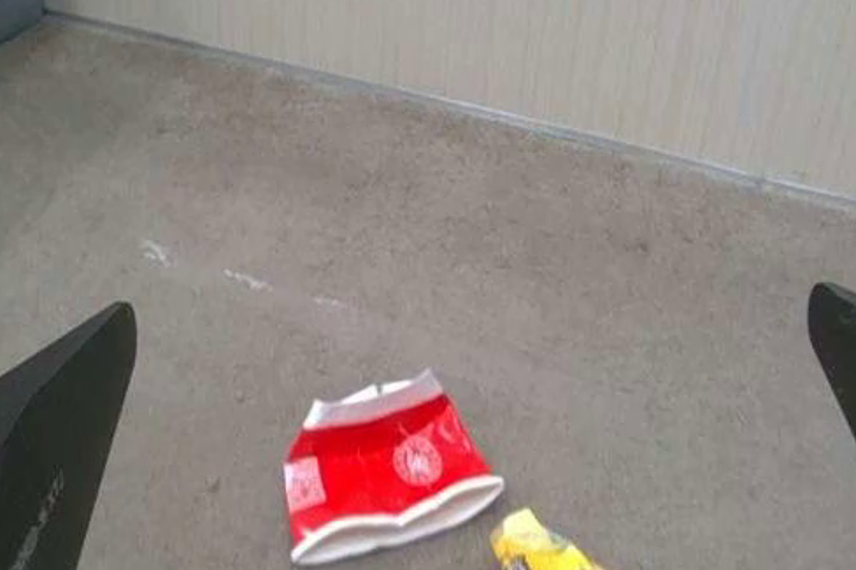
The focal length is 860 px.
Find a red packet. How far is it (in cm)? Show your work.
Position in the image: (386, 470)
Edge pixels: (286, 491), (471, 442)
Span in pixels = sqrt((471 - 286)**2 + (491 - 442)**2) = 191 px
Real span ~ 15.2 cm
Distance from the camera = focal length * real span / span in pixels = 860 * 15.2 / 191 = 68.4 cm
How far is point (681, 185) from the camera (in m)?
1.099
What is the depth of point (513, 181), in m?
1.065
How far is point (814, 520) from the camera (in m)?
0.700
